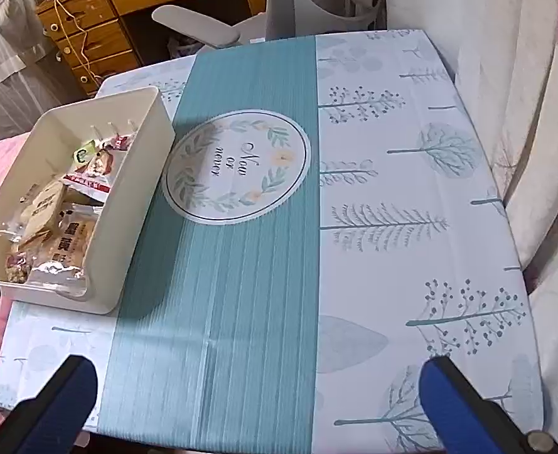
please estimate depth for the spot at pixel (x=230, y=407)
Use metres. Approx. 0.340 metres
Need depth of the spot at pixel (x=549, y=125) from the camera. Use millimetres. Approx. 257 millimetres
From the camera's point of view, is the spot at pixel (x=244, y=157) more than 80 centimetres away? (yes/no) No
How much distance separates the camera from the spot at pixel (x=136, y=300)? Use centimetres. Approx. 42.0 centimetres
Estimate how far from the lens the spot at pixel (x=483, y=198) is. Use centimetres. Approx. 41.7 centimetres
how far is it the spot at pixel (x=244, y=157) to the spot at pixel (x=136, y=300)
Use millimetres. Approx. 233 millimetres
